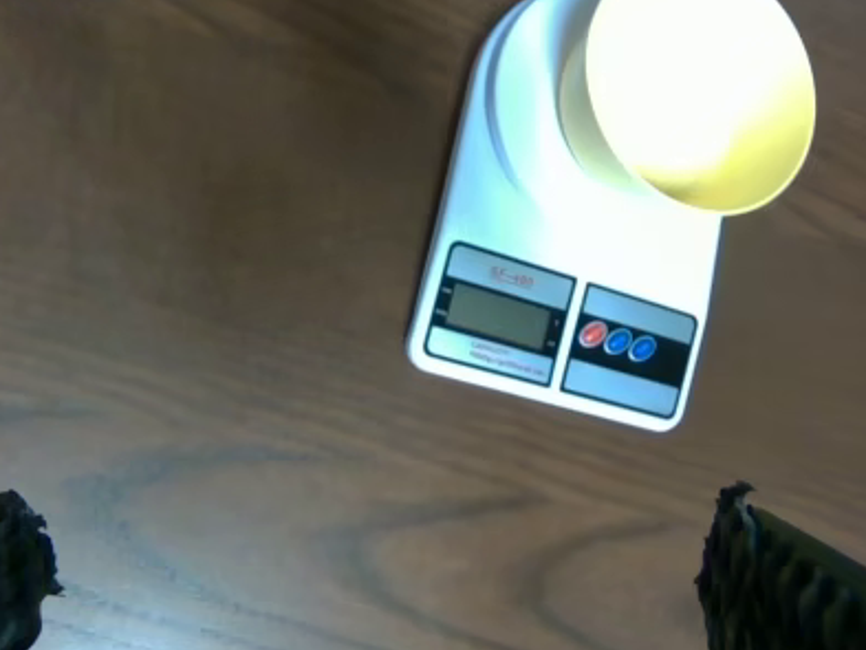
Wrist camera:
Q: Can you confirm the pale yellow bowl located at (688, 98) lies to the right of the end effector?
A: yes
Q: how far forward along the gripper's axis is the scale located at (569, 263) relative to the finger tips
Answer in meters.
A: 0.250 meters
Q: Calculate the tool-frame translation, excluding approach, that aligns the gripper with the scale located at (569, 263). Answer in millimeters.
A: 91 millimeters right, 68 millimeters down
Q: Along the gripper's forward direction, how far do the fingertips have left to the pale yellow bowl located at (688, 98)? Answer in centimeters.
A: 29.1 centimeters
